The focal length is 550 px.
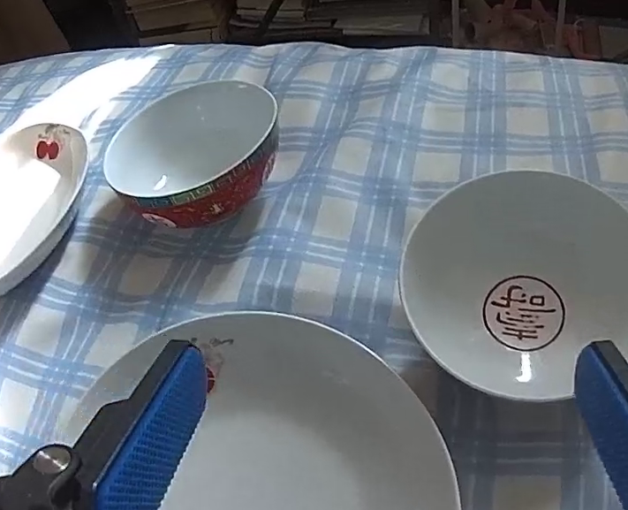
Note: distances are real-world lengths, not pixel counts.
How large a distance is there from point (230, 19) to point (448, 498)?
1.10 m

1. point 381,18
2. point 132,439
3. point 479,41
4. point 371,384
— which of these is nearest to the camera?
point 132,439

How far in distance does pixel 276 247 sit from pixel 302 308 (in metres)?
0.04

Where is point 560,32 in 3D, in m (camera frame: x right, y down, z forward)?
(0.403, -0.367, 0.783)

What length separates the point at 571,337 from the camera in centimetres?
23.6

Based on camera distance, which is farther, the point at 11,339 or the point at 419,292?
the point at 11,339

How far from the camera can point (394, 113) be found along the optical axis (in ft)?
1.18

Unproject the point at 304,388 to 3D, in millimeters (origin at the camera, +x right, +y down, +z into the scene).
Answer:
(-6, 63, 252)

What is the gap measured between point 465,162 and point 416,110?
6.1 cm

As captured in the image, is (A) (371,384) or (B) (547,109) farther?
(B) (547,109)

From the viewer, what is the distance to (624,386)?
0.09 m

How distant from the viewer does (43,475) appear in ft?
0.24

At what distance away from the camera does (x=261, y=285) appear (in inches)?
11.43

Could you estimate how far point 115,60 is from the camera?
50.2 cm

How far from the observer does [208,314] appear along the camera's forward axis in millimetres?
286

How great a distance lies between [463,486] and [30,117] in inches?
18.75

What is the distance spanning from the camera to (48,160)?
1.326 feet

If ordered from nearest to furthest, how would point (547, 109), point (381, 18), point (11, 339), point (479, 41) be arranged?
point (11, 339) < point (547, 109) < point (479, 41) < point (381, 18)

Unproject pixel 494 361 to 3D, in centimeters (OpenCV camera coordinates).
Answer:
(8.2, 5.1, 24.1)

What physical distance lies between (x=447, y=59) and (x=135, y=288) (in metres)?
0.29

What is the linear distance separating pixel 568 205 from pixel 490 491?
13.9 centimetres

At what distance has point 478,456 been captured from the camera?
0.724ft

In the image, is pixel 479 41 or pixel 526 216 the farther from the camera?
pixel 479 41
